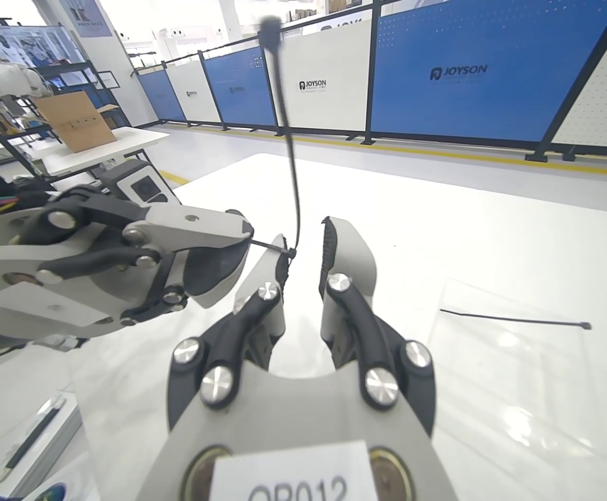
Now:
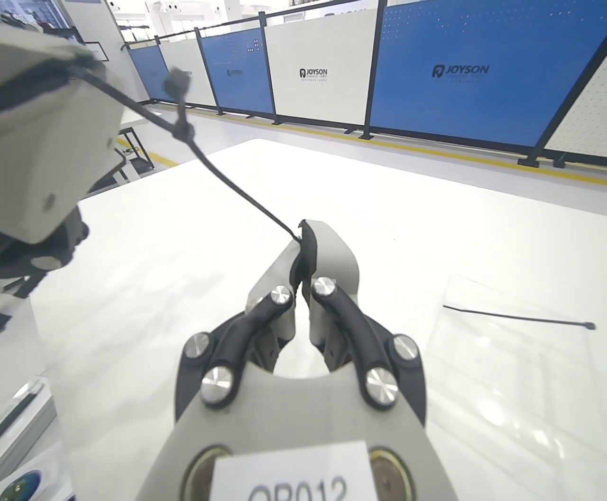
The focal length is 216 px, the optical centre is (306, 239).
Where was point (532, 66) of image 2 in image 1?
[531, 62]
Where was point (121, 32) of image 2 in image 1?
[130, 59]
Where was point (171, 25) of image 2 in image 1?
[177, 49]
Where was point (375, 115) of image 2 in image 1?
[376, 120]
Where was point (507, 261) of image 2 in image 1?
[506, 263]
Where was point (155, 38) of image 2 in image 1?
[162, 63]
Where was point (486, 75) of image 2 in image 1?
[484, 74]
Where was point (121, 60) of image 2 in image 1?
[131, 86]
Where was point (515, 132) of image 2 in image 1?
[520, 128]
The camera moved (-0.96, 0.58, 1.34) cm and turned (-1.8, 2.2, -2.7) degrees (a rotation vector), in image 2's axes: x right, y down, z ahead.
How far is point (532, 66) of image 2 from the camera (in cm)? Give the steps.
Same point in image 1: (531, 62)
Lens distortion: small
With the camera's turn undone = (531, 62) rotated by (1.8, -2.2, 2.7) degrees = (528, 68)
Disparity in x = 528 − 532 = -4 px, too small to triangulate
Depth ≈ 138.9 cm
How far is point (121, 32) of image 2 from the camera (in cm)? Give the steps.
Same point in image 1: (130, 59)
Lens distortion: too large to triangulate
Depth ≈ 324.9 cm
